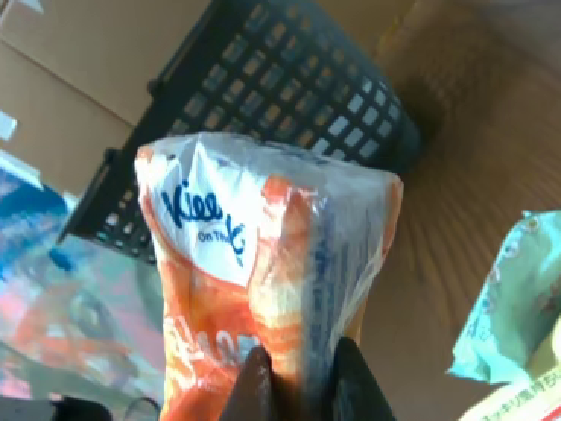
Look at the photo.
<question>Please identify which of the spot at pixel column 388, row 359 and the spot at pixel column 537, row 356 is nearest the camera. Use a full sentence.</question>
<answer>Of the spot at pixel column 388, row 359 and the spot at pixel column 537, row 356, the shallower in depth is the spot at pixel column 537, row 356.</answer>
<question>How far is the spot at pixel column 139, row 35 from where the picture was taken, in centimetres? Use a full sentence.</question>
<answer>The z-distance from the camera to the spot at pixel column 139, row 35 is 88.4 cm.</answer>
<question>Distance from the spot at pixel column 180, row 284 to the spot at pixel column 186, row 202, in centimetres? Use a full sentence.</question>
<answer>A straight line from the spot at pixel column 186, row 202 to the spot at pixel column 180, row 284 would be 1.8 cm long.</answer>
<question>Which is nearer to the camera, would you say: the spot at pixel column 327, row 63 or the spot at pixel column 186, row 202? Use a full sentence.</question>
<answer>Weighing the spot at pixel column 327, row 63 against the spot at pixel column 186, row 202 for camera distance, the nearer is the spot at pixel column 186, row 202.</answer>
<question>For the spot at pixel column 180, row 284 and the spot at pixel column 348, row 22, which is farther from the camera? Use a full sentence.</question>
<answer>Of the spot at pixel column 180, row 284 and the spot at pixel column 348, row 22, the one sitting further away is the spot at pixel column 348, row 22.</answer>
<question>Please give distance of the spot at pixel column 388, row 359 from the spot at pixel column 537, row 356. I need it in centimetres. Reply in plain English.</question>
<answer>Straight-line distance, the spot at pixel column 388, row 359 to the spot at pixel column 537, row 356: 15.5 cm.</answer>
